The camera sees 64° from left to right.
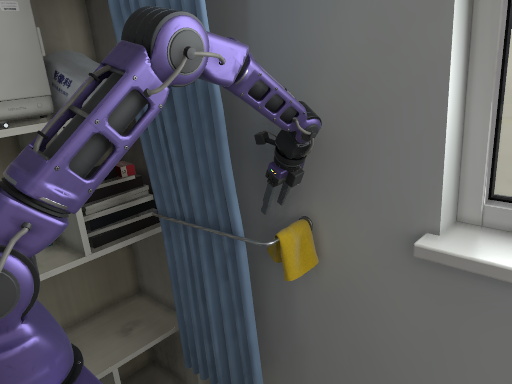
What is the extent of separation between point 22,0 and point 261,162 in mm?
728

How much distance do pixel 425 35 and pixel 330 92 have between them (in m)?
0.224

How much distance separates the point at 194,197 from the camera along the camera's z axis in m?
1.071

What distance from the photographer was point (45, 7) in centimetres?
128.0

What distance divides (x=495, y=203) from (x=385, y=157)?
0.760 feet

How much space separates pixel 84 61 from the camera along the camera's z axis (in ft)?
4.042

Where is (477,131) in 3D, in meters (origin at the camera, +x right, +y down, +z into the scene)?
(0.426, -0.116, 0.795)

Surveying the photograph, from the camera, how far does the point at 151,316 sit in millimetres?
1523

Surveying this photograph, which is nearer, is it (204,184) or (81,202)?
(81,202)

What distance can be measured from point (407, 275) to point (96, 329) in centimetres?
111.1

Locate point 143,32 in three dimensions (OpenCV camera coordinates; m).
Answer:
(-0.138, -0.195, 0.506)

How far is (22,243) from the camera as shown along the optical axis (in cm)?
46.8

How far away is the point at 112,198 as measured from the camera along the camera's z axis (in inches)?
49.39

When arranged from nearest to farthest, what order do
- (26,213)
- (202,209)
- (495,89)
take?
(26,213), (495,89), (202,209)

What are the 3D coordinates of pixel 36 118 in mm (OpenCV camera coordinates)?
(-607, -203, 1145)

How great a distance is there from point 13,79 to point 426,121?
3.253 ft

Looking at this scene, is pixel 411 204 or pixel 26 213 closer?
pixel 26 213

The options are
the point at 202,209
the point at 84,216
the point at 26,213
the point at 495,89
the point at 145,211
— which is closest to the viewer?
the point at 26,213

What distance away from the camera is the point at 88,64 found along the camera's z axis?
1224 millimetres

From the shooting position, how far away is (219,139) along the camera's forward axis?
0.907 meters

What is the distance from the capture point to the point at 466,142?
2.672 ft

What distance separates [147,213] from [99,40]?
597 mm

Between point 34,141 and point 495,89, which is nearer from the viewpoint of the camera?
point 34,141
